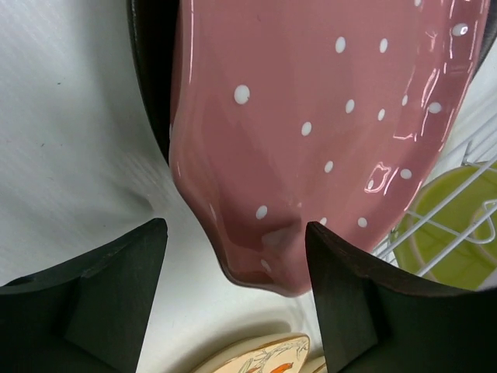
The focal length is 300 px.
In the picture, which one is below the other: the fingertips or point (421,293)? Point (421,293).
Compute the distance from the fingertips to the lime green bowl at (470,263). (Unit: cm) 20.5
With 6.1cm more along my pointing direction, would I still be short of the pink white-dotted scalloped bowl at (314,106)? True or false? False.
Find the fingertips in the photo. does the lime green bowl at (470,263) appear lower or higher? Lower.
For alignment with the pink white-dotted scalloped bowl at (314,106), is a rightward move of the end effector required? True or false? True.
